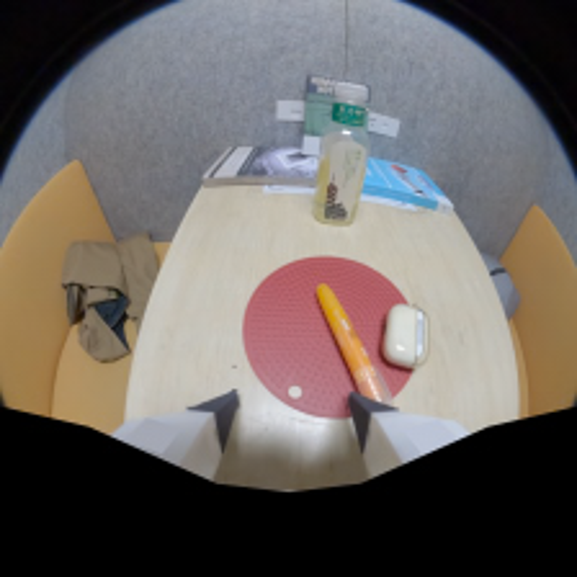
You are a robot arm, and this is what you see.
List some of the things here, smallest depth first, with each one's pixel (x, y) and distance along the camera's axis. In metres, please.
1. orange marker pen: [369, 382], 0.153 m
2. white earbud case: [405, 336], 0.172 m
3. red round mat: [289, 343], 0.192 m
4. clear plastic bottle: [343, 148], 0.215 m
5. blue book: [385, 179], 0.383 m
6. gray book: [238, 166], 0.391 m

